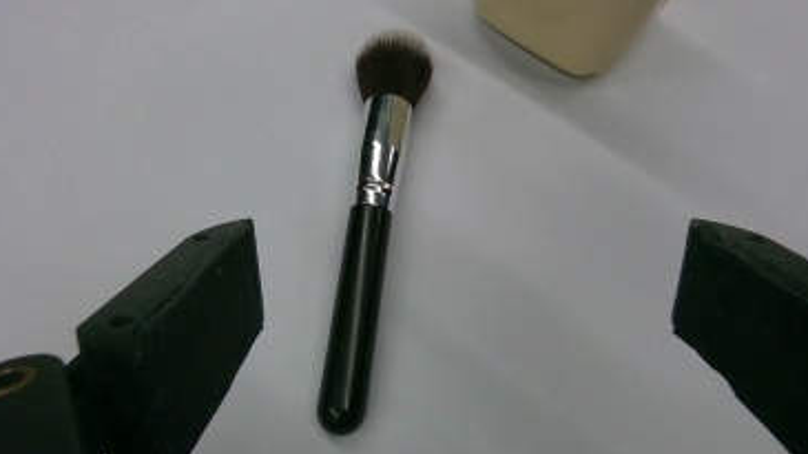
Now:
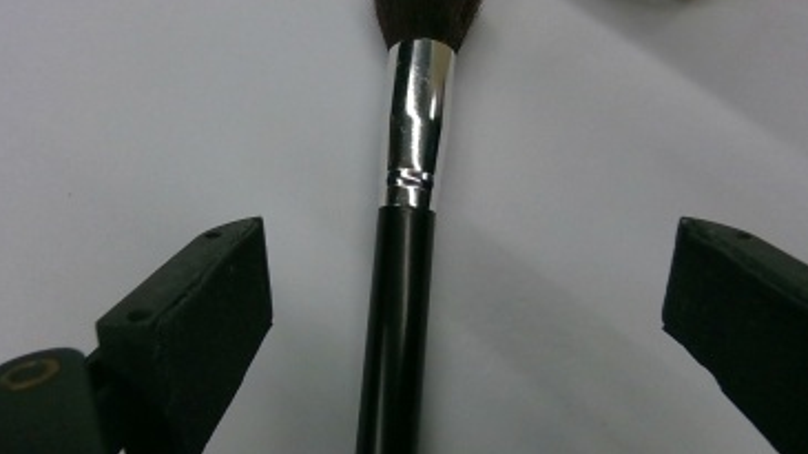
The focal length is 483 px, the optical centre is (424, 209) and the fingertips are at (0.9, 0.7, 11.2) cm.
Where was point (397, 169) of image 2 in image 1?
[364, 179]
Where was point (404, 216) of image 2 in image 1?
[365, 211]
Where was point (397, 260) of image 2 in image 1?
[360, 243]
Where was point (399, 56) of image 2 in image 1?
[371, 106]
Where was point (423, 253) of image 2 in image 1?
[381, 242]
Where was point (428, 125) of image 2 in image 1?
[389, 150]
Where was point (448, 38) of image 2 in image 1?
[406, 96]
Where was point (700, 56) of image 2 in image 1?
[595, 119]
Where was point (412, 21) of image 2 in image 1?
[381, 82]
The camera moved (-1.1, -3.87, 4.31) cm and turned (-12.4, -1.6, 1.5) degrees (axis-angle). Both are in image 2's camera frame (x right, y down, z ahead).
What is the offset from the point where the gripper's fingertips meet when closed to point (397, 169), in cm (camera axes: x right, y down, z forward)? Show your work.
Same point in image 1: (364, 179)
Lens distortion: small
Without the rotation = (364, 179) rotated by (12.4, 1.6, -1.5) degrees = (374, 73)
Shift in y = 73 - 169 = -96 px
Pixels from centre = 73 - 209 = -136 px
Depth = (focal length × move down - pixels from centre × move ahead) / shift = (483 × (-3.87) - (-136) × 4.31) / (-96) = (-1869.21 - (-586.16)) / (-96) = -1283.05 / (-96) = 13.4 cm
Right of the camera = (x - centre x) × depth / focal length = (397 - 424) × 13.4 / 483 = -0.7 cm
Down from the camera = (y - centre y) × depth / focal length = (169 - 209) × 13.4 / 483 = -1.1 cm
Offset = (right, down, depth) - fingertips = (-0.7, -1.1, 13.4) - (0.9, 0.7, 11.2) = (-1.6, -1.8, 2.2) cm
Would closing now pinch that exact spot? no
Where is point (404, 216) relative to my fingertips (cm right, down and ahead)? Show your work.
Same point in image 1: (365, 211)
Lens distortion: small
Without the rotation = (365, 211) rotated by (12.4, 1.6, -1.5) degrees = (376, 106)
Shift in y = 106 - 216 = -110 px
Pixels from centre = 106 - 209 = -103 px
Depth = (focal length × move down - pixels from centre × move ahead) / shift = (483 × (-3.87) - (-103) × 4.31) / (-110) = (-1869.21 - (-443.93)) / (-110) = -1425.28 / (-110) = 13.0 cm
Right of the camera = (x - centre x) × depth / focal length = (404 - 424) × 13.0 / 483 = -0.5 cm
Down from the camera = (y - centre y) × depth / focal length = (216 - 209) × 13.0 / 483 = 0.2 cm
Offset = (right, down, depth) - fingertips = (-0.5, 0.2, 13.0) - (0.9, 0.7, 11.2) = (-1.4, -0.5, 1.8) cm
Would closing now pinch that exact spot? no
